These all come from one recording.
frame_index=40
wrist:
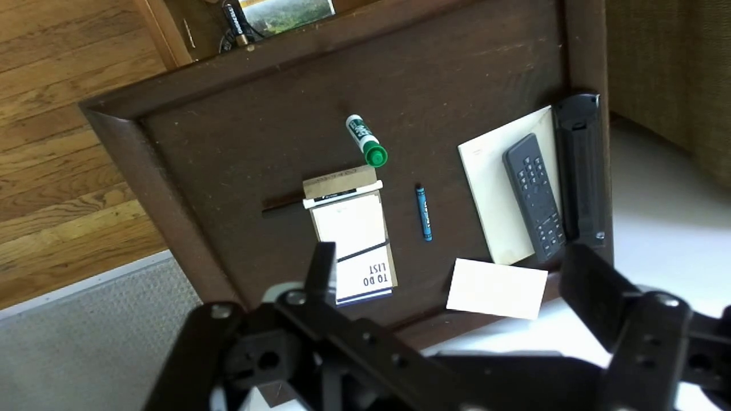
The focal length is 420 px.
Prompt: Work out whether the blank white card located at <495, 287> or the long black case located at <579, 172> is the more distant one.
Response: the blank white card

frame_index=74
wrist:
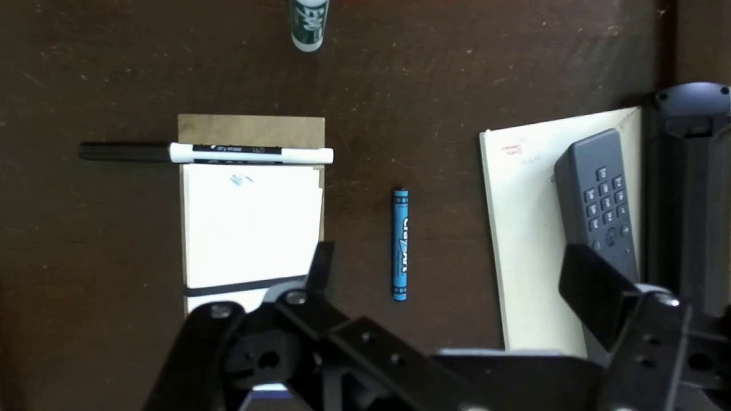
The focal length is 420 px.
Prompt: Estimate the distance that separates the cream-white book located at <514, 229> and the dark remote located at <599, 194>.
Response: 55 millimeters

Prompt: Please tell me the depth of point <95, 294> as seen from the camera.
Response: 252 millimeters

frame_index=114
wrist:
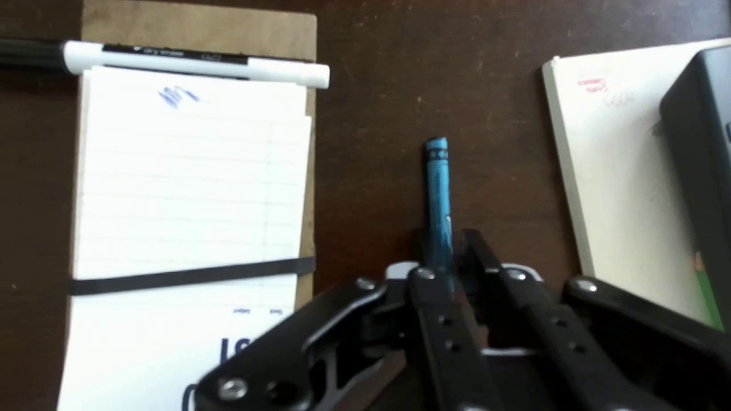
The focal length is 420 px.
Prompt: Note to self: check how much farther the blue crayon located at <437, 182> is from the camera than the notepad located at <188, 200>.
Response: 31 millimeters

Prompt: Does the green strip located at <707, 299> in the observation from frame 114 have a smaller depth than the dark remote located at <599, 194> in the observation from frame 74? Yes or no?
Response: yes

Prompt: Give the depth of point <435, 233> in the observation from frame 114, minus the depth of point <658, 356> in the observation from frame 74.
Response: 85 millimeters

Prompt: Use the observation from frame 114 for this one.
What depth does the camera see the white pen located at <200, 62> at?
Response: 148 millimeters

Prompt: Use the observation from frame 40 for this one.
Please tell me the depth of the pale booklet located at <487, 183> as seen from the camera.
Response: 503 millimeters

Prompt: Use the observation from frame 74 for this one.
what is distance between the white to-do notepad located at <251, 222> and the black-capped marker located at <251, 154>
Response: 38 millimeters

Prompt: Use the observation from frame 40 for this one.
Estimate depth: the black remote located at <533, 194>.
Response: 489 millimeters

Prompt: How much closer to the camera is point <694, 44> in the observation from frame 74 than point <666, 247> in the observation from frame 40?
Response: 354 millimeters

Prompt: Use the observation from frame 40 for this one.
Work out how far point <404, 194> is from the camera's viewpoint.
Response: 496 millimeters

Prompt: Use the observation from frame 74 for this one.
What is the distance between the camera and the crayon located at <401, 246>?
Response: 271 millimeters

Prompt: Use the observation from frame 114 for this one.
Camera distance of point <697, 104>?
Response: 163 millimeters

